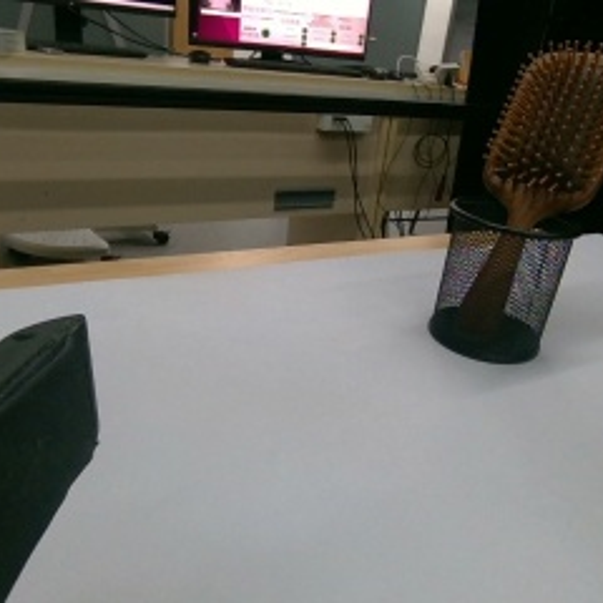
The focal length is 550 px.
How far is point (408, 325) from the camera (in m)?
0.426
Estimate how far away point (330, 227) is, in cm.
190.8
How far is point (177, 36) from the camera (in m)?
1.696
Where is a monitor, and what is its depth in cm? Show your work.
Location: (307, 28)
Edge pixels: (189, 30), (368, 30)
Span in the image = 368 - 189 = 179 px
Physical span ~ 60.9 cm
Distance = focal length * physical span / span in the image = 550 * 60.9 / 179 = 187.1 cm
